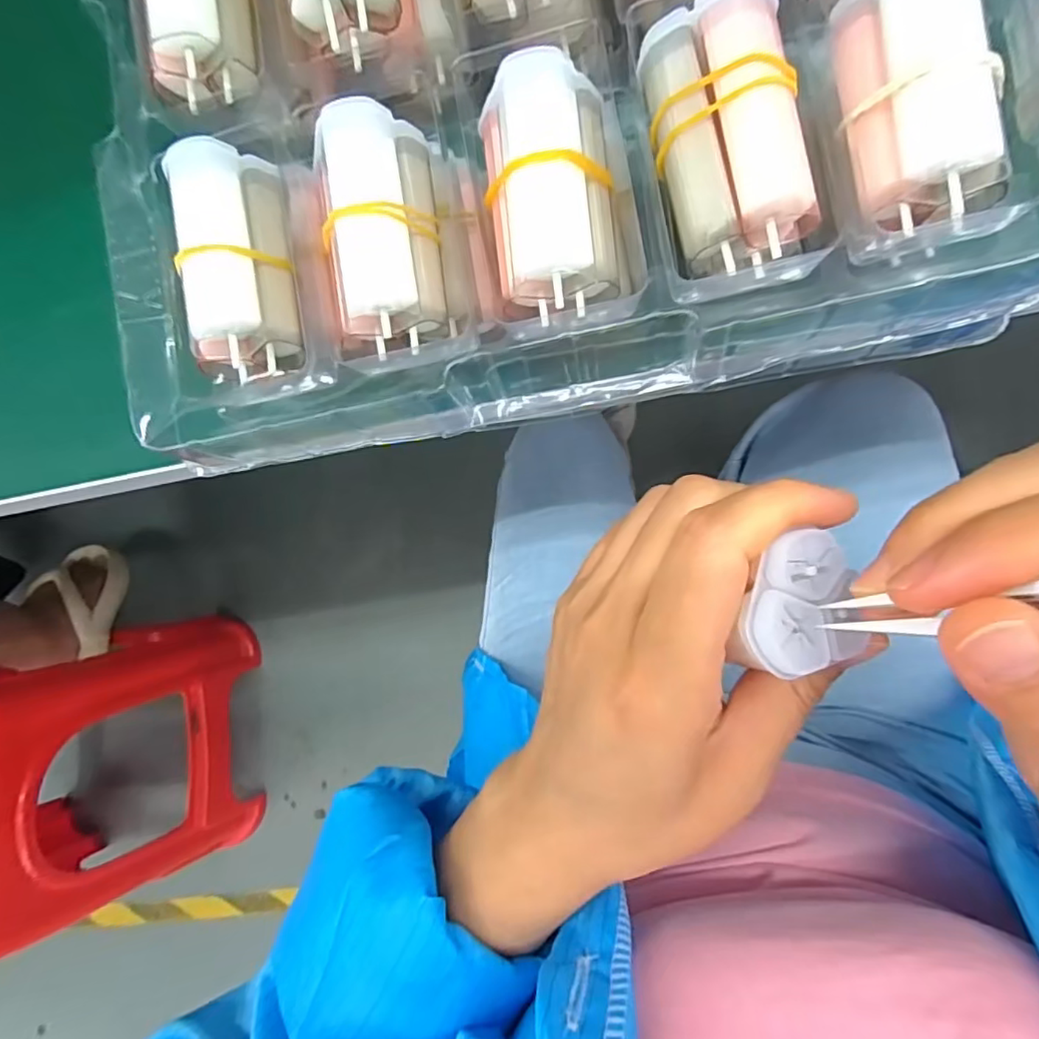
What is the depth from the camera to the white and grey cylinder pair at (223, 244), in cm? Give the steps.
Opposite edges: (212, 137), (245, 384)
True span parallel to the image plane ≈ 8.0 cm
Span in pixels = sqrt((245 - 212)^2 + (384 - 137)^2) = 249 px
Focal length ≈ 580 px
Depth = focal length * true span / span in pixels = 580 * 8.0 / 249 = 18.6 cm
